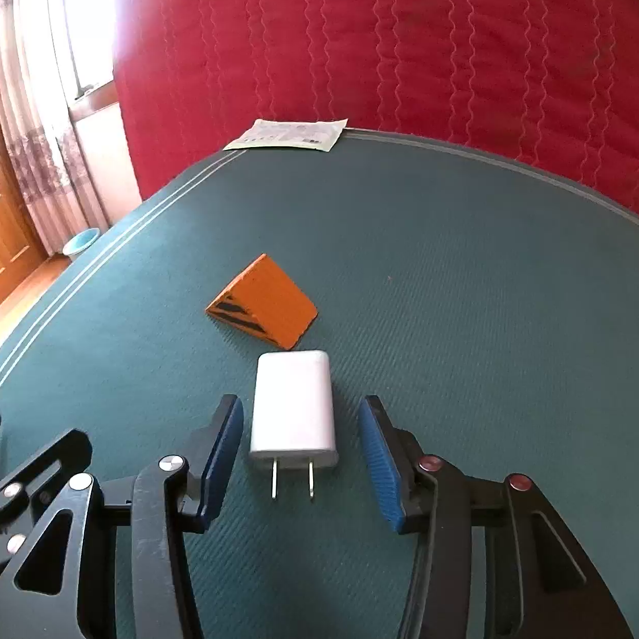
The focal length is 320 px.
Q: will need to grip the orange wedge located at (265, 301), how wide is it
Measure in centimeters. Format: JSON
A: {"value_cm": 4.4}
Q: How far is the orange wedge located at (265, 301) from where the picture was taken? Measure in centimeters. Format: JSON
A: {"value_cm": 15.4}
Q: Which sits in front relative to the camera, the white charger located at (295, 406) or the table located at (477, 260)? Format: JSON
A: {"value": "white charger"}
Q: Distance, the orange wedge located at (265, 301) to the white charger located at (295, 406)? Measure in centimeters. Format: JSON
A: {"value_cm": 6.1}
